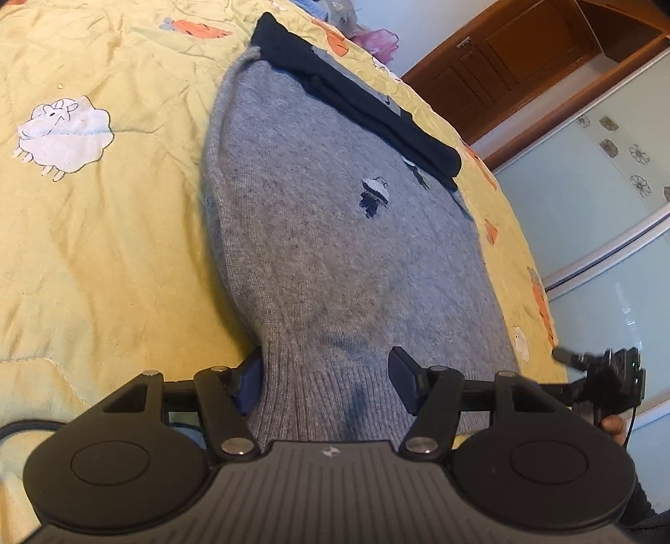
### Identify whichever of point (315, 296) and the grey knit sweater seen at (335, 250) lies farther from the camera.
The grey knit sweater seen at (335, 250)

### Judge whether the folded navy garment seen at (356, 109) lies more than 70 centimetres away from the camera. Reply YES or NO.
NO

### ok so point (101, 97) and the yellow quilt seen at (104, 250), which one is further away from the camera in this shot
Point (101, 97)

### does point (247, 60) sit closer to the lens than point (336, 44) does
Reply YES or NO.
YES

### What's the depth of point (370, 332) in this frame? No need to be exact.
~20 centimetres

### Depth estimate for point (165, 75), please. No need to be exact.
~19 centimetres

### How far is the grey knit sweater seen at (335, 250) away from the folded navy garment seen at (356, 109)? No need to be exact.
~25 centimetres

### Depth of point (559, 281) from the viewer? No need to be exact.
~97 centimetres

